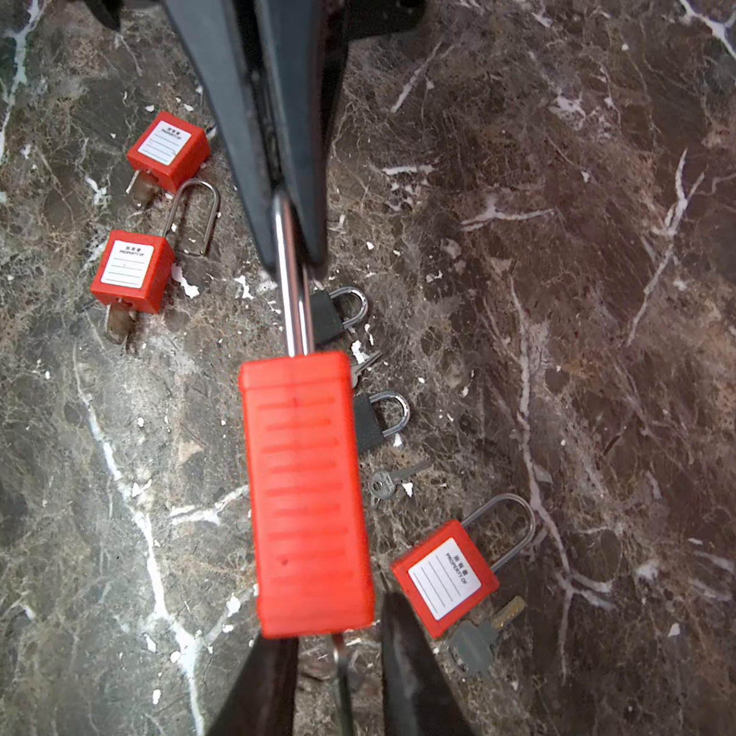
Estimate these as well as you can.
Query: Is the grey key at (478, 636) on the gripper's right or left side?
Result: right
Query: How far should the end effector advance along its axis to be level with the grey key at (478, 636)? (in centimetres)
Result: 8.4 cm
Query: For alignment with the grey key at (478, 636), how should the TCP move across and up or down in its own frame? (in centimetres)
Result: right: 8.2 cm, down: 13.7 cm
